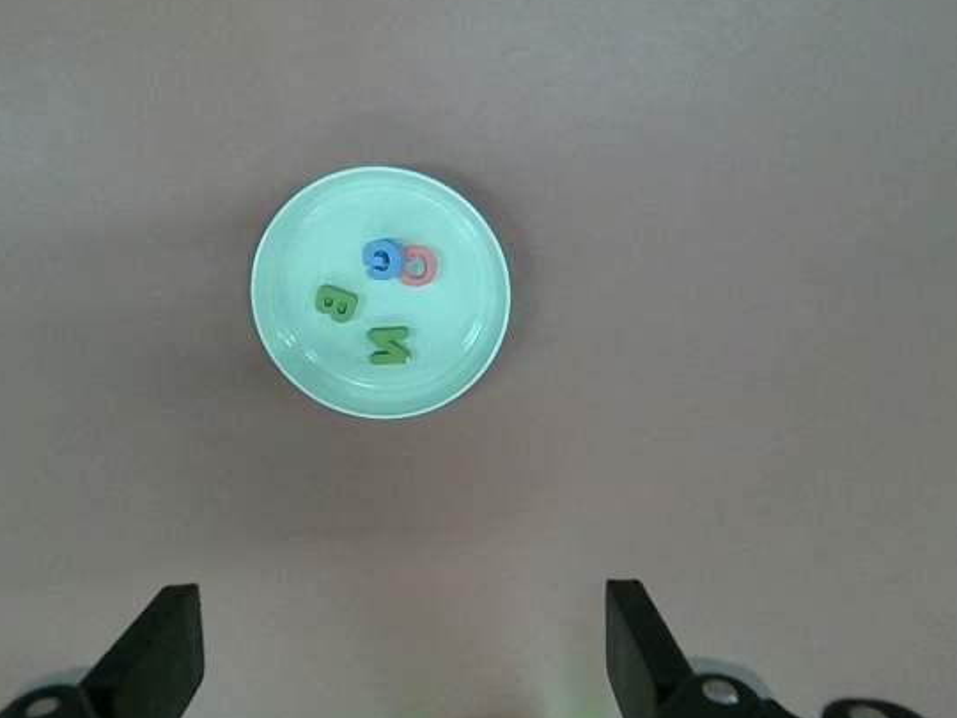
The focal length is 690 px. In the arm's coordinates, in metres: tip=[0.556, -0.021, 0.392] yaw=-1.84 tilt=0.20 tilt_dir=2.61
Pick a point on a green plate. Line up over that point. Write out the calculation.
Green plate: pixel (380, 275)
Where the gripper would land: (454, 270)
Gap right in the image: about -0.057 m
Gap up in the image: about -0.002 m
Image right, in the arm's axes = (cos(yaw), sin(yaw)) = (cos(-1.84), sin(-1.84)) = (-0.266, -0.964)
Image up, in the arm's axes = (-sin(yaw), cos(yaw)) = (0.964, -0.266)
Move = gap right * image right + gap up * image up = -0.057 * (-0.266, -0.964) + (-0.002) * (0.964, -0.266) = (0.013, 0.055) m
Target = tip + move = (0.556, -0.021) + (0.013, 0.055) = (0.569, 0.034) m
Distance to move = sqrt(0.013^2 + 0.055^2) = 0.057 m
Lined up to begin with (within 0.02 m)? 0.057 >= 0.02, so no
